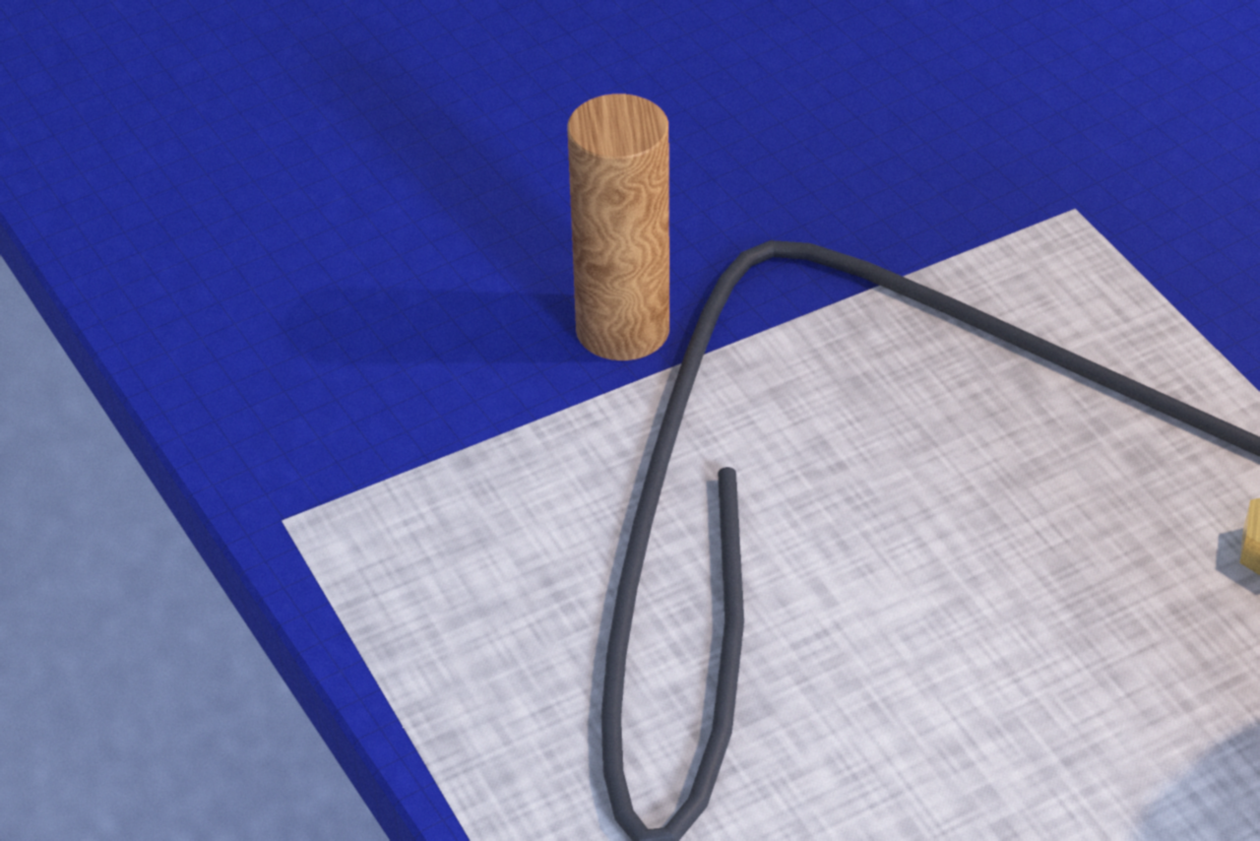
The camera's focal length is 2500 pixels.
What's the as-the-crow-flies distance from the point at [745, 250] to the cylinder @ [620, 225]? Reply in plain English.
It's about 86 mm.
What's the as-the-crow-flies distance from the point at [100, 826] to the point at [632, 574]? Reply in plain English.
It's about 1038 mm.
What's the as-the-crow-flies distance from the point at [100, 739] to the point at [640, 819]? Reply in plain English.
It's about 1128 mm.
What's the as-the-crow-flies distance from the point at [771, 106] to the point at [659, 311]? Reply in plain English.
It's about 137 mm.
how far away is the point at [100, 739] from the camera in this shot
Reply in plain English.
1768 mm or so.
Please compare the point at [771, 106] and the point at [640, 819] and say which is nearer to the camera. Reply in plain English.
the point at [640, 819]
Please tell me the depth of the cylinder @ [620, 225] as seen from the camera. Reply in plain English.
The depth is 801 mm.
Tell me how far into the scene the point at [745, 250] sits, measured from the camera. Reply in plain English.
The camera is 875 mm from the point at [745, 250].
